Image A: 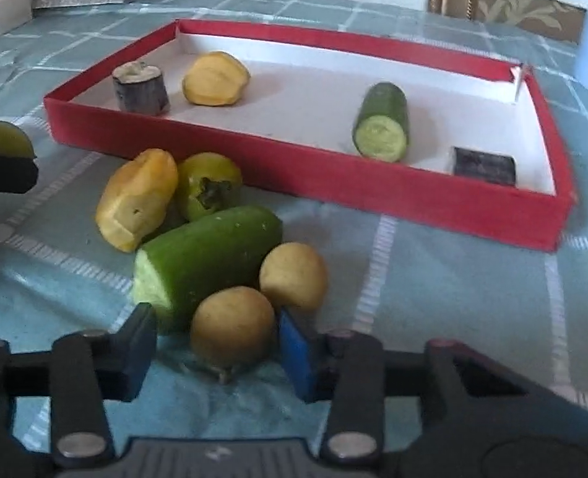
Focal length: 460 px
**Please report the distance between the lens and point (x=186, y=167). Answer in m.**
about 0.205m

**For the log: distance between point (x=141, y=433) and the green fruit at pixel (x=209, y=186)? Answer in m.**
about 0.109m

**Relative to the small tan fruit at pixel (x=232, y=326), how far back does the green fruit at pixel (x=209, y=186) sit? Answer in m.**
about 0.053m

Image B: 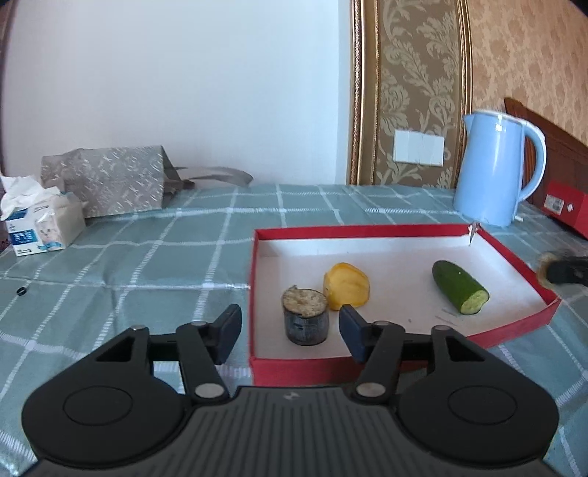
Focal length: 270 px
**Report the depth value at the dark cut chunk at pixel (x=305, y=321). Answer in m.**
about 0.191m

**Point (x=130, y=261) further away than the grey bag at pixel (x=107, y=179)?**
no

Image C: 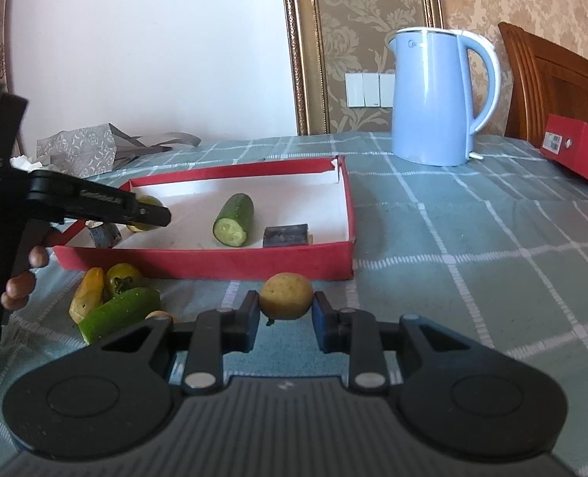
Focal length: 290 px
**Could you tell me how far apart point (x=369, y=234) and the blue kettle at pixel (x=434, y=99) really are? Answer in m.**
about 0.288m

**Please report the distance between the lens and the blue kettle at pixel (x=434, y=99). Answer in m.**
about 0.381m

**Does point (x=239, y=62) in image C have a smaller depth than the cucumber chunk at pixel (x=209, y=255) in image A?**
no

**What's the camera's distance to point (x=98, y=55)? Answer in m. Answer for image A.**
about 0.406m

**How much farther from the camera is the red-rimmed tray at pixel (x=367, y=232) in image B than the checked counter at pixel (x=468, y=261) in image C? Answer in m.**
0.111m

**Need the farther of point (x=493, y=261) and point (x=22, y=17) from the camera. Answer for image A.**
point (x=22, y=17)

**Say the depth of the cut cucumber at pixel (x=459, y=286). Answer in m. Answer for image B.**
about 0.225m

